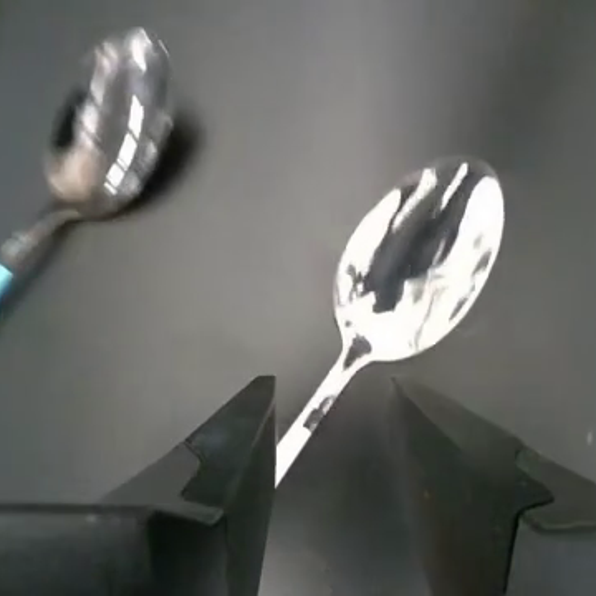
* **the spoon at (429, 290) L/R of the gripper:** Right
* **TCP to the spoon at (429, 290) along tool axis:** 0.040 meters
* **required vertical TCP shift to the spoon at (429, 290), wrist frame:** 0.009 meters up
